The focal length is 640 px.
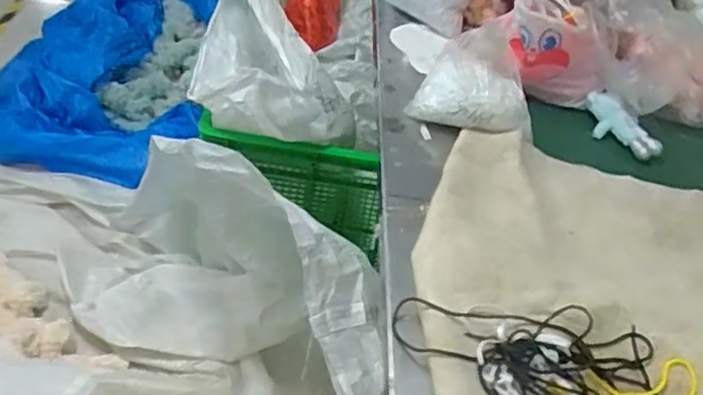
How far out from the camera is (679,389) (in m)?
0.80

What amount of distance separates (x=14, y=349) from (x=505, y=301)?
909mm

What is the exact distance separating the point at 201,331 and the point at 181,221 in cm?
28.7

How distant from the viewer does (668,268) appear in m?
0.97

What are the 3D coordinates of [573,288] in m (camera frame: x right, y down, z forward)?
(0.304, 0.125, 0.876)

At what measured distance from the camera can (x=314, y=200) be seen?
1452 mm

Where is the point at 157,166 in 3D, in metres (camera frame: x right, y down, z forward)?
(-0.479, -0.077, 1.582)

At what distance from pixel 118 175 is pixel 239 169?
79.4 centimetres

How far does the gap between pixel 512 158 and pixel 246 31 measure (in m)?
0.67

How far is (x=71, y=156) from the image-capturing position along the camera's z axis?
5.727 feet

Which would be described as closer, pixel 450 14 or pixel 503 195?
pixel 503 195

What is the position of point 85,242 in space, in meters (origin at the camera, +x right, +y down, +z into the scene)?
(-0.665, 0.112, 1.601)

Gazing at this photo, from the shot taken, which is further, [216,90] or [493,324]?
[216,90]

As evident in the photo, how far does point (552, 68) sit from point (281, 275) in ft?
2.21

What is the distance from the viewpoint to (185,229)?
1617mm

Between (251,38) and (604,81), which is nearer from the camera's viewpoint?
(604,81)

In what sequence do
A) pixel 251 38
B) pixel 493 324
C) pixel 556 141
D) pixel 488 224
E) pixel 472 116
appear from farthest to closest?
pixel 251 38, pixel 556 141, pixel 472 116, pixel 488 224, pixel 493 324

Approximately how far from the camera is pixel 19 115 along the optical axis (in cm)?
179.5

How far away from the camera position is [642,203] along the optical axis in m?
1.08

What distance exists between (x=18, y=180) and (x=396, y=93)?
3.559ft

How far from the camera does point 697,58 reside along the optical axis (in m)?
1.30

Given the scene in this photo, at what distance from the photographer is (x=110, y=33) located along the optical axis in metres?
1.84

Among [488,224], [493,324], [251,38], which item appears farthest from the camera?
[251,38]
